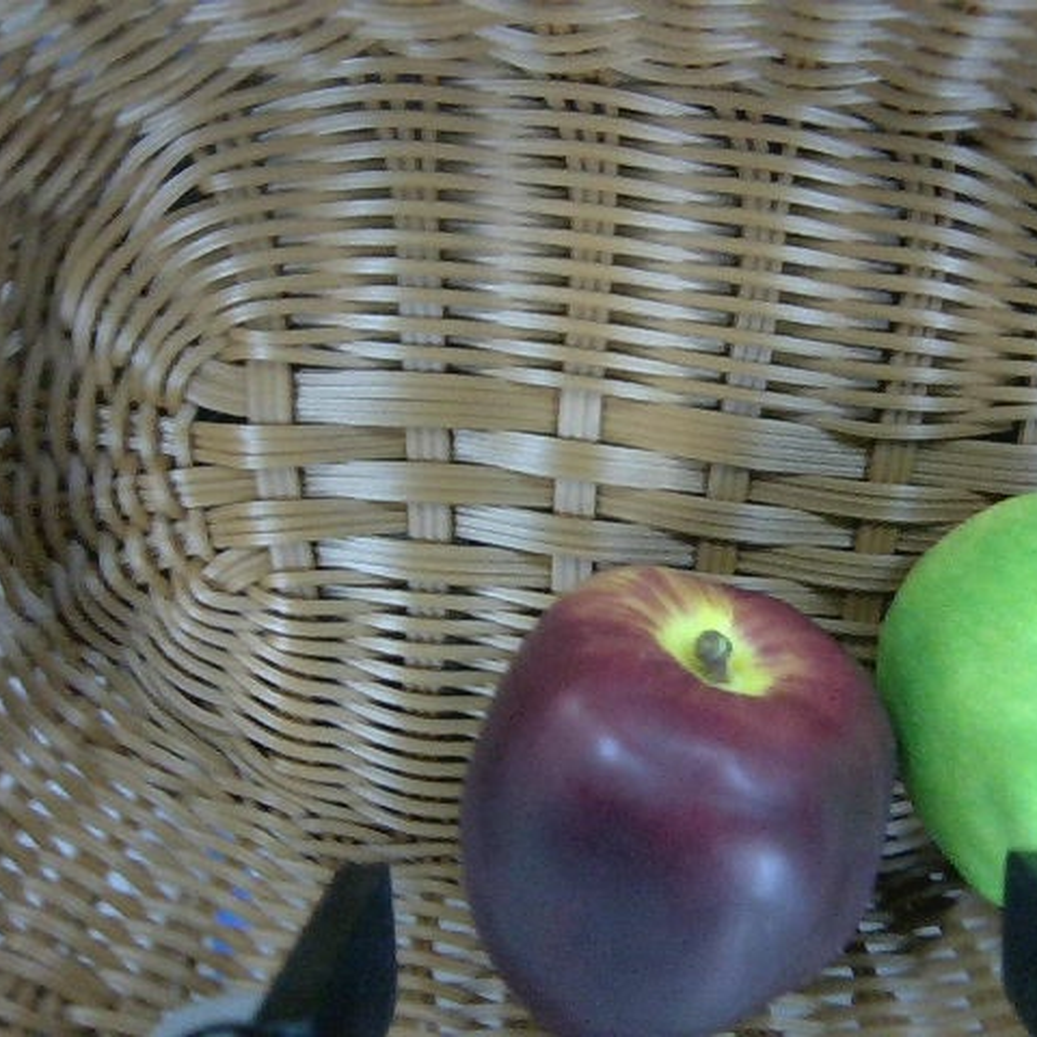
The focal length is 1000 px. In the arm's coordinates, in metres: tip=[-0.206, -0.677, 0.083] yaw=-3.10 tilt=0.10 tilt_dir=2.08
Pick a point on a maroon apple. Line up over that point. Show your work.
Maroon apple: pixel (679, 783)
Spot straight below the gripper: (694, 886)
Gap right in the picture ≈ -0.003 m
Gap up in the picture ≈ 0.022 m
Picture right, in the arm's axes = (cos(yaw), sin(yaw)) = (cos(-3.10), sin(-3.10)) = (-0.999, -0.042)
Picture up, in the arm's axes = (-sin(yaw), cos(yaw)) = (0.042, -0.999)
Move = gap right × picture right + gap up × picture up = -0.003 × (-0.999, -0.042) + 0.022 × (0.042, -0.999) = (0.004, -0.022) m
Target = tip + move = (-0.206, -0.677) + (0.004, -0.022) = (-0.202, -0.699) m
Distance to move = √(0.004² + (-0.022)²) = 0.022 m
Lined up to begin with (within 0.02 m)? 0.022 ≥ 0.02, so no
